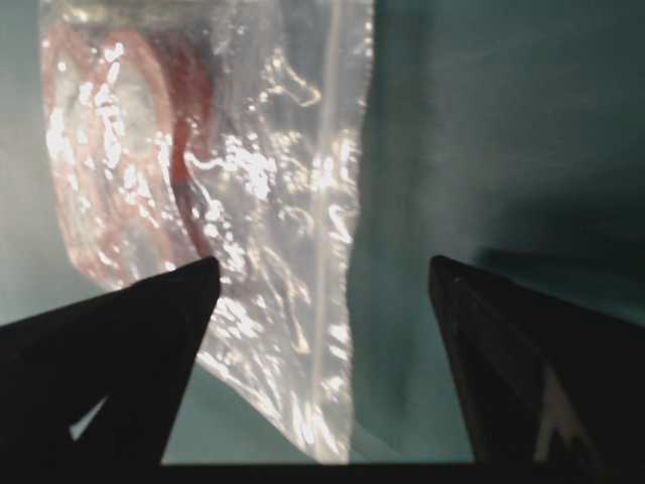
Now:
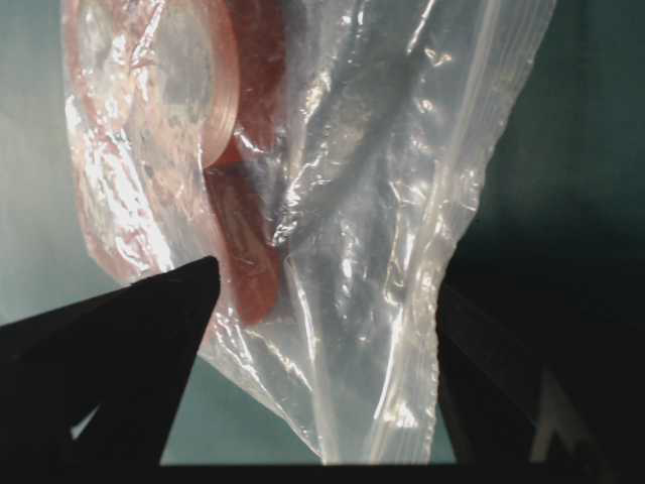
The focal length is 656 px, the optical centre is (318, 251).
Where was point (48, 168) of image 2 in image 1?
[37, 190]
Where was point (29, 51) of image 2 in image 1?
[18, 92]
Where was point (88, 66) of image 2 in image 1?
[62, 106]
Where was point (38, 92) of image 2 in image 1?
[26, 125]
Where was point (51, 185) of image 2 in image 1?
[40, 204]
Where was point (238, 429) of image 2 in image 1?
[191, 397]
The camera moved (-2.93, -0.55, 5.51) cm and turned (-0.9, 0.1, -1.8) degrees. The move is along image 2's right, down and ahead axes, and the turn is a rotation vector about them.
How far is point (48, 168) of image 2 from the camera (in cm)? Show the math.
In image 1: (37, 190)
Lens distortion: small
Without the rotation = (37, 190) rotated by (0.9, -0.1, 1.8) degrees = (37, 171)
Parallax in x = 37 − 48 = -11 px
Pixels from centre = 37 − 318 = -281 px
Depth = (focal length × move right − pixels from centre × move ahead) ÷ parallax = (656 × (-2.93) − (-281) × 5.51) ÷ (-11) = (-1922.08 − (-1548.31)) ÷ (-11) = -373.77 ÷ (-11) = 34.0 cm
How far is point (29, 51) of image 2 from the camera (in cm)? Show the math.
In image 1: (18, 92)
Lens distortion: small
Without the rotation = (18, 92) rotated by (0.9, -0.1, 1.8) degrees = (21, 71)
Parallax in y = 71 − 51 = 20 px
Pixels from centre = 71 − 251 = -180 px
Depth = (focal length × move down − pixels from centre × move ahead) ÷ parallax = (656 × (-0.55) − (-180) × 5.51) ÷ 20 = (-360.8 − (-991.8)) ÷ 20 = 631 ÷ 20 = 31.6 cm
